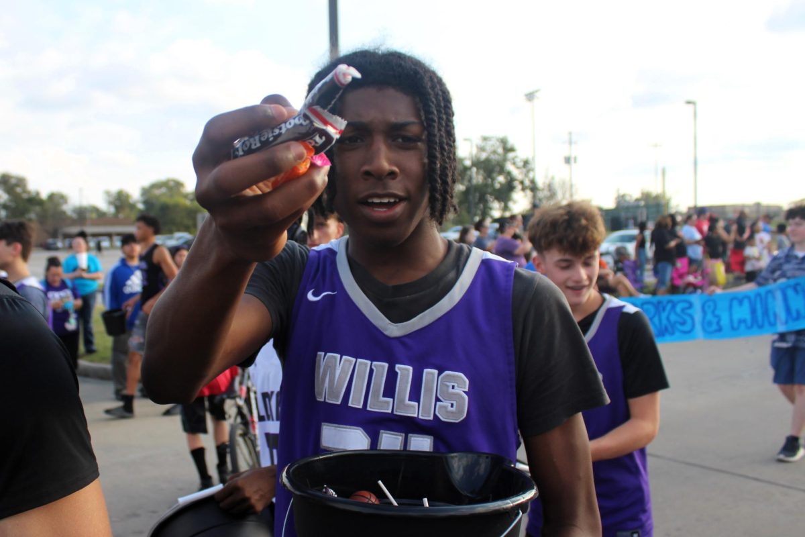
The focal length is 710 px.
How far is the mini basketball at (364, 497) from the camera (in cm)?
118.5
